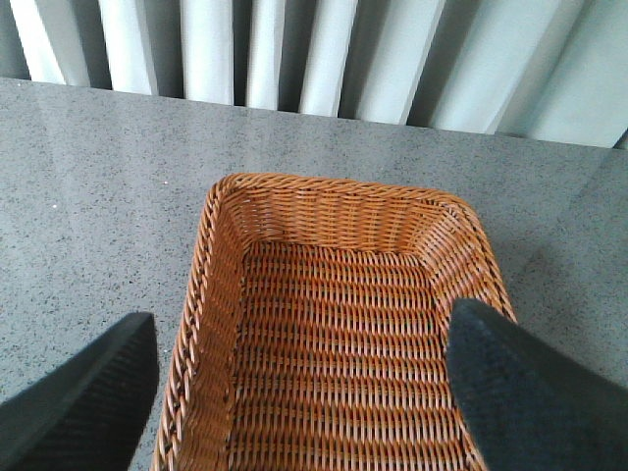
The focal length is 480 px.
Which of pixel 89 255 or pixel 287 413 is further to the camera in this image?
pixel 89 255

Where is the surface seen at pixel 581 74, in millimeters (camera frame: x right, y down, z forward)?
(332, -174, 604)

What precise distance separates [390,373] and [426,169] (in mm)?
292

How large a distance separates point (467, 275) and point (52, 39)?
1.671 ft

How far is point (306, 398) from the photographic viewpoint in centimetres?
35.4

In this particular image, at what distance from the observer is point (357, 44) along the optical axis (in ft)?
1.913

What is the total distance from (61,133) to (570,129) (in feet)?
2.099

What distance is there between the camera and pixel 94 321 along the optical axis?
38.6 centimetres

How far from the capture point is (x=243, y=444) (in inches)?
12.87

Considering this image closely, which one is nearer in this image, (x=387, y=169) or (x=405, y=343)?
(x=405, y=343)

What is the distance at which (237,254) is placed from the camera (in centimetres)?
42.4

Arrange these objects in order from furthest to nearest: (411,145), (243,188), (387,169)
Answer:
1. (411,145)
2. (387,169)
3. (243,188)

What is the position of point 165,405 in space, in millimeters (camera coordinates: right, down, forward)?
(-88, 113, 285)

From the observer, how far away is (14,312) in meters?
0.382

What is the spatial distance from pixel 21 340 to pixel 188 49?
367 mm

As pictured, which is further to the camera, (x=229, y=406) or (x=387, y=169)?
(x=387, y=169)

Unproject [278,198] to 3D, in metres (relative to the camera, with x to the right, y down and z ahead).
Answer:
(-0.033, -0.014, 0.436)

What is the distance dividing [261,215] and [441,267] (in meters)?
0.171

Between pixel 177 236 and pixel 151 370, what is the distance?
1.209 feet

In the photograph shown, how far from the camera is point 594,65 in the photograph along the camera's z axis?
593 mm

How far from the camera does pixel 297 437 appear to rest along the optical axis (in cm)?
33.5

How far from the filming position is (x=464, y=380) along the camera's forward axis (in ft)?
0.324

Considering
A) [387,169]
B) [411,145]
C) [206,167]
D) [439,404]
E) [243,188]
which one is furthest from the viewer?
[411,145]
